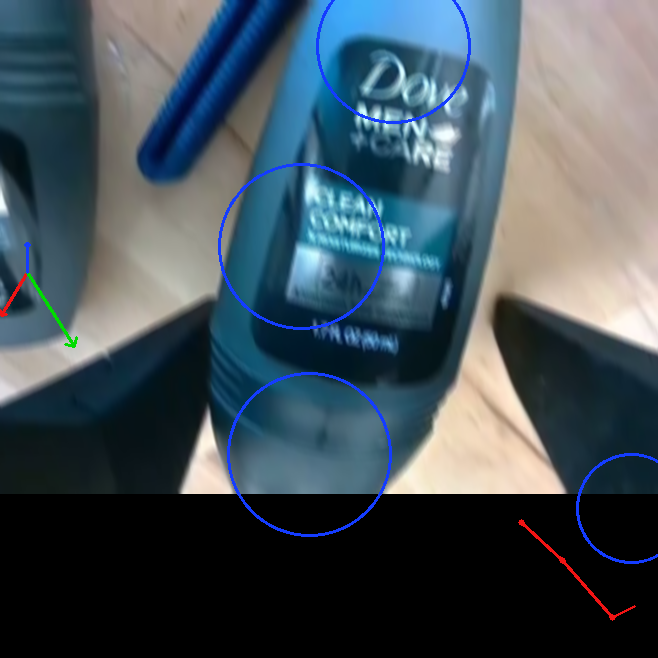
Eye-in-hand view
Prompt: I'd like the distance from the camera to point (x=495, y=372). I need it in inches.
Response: 4.4

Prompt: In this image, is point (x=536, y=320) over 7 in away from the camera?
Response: no

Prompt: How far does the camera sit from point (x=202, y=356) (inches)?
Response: 3.5

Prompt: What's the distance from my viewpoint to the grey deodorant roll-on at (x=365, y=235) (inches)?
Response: 2.9

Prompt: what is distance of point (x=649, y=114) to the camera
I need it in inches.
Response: 3.3

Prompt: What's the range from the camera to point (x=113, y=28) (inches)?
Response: 3.4

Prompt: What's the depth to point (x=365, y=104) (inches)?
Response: 2.8

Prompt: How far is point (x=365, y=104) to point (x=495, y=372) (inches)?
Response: 3.0

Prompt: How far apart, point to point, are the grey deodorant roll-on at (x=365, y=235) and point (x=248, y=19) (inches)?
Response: 1.8

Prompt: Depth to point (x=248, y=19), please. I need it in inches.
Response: 3.3

